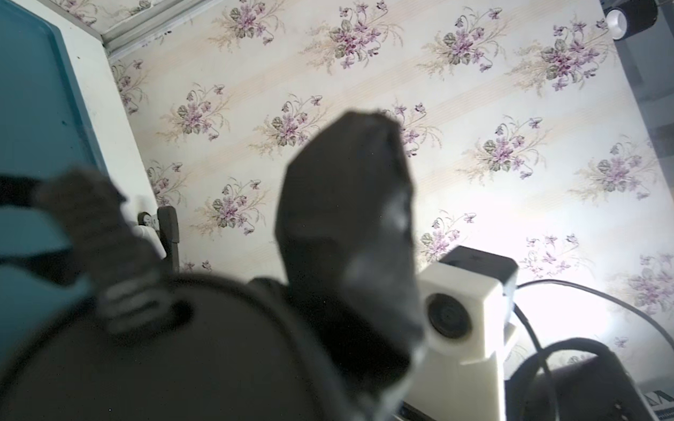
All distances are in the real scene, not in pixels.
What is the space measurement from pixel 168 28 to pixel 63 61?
0.655m

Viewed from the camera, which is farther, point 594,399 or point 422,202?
point 422,202

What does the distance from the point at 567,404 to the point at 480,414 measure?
0.088 meters

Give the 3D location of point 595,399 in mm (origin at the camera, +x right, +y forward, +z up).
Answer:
(142, 215, -99)

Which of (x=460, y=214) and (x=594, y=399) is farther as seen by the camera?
(x=460, y=214)

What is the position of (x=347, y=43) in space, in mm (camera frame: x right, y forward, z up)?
(18, 776, 331)

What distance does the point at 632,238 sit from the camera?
0.784 meters

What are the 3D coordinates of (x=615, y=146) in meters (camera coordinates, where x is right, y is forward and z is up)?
(0.545, 0.780, 0.117)

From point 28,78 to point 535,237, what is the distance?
0.840 m

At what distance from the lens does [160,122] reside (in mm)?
783

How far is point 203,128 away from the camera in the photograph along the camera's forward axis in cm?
78.3

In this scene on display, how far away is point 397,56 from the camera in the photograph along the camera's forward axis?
777 millimetres

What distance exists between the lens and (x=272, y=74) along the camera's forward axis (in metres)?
0.779

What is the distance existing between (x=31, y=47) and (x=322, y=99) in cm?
61.5

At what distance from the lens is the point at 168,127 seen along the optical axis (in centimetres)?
78.3

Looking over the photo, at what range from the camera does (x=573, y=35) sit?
0.771 m

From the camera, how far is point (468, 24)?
0.773 metres

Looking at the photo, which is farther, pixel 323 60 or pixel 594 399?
pixel 323 60

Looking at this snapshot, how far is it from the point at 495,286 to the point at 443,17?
745 millimetres

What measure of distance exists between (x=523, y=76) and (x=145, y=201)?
2.599 feet

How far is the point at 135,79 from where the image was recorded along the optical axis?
78.1 centimetres
